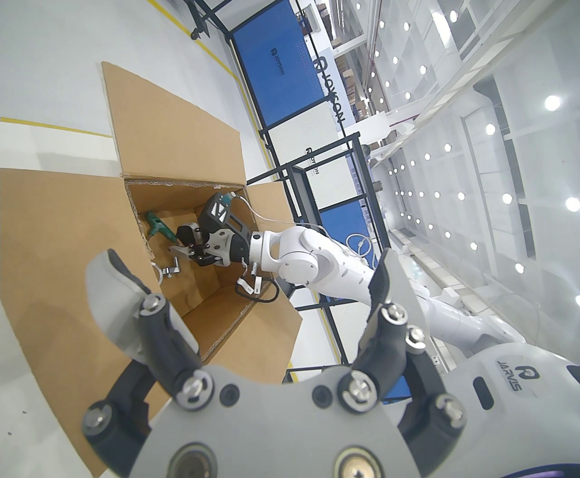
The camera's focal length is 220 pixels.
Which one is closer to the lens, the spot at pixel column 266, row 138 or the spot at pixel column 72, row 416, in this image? The spot at pixel column 72, row 416
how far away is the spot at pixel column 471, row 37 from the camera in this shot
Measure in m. 2.70 meters
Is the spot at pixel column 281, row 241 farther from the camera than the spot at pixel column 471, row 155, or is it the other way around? The spot at pixel column 471, row 155
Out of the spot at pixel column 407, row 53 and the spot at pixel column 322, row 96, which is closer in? The spot at pixel column 322, row 96
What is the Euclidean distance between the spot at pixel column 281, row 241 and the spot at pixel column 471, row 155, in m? 5.23 meters
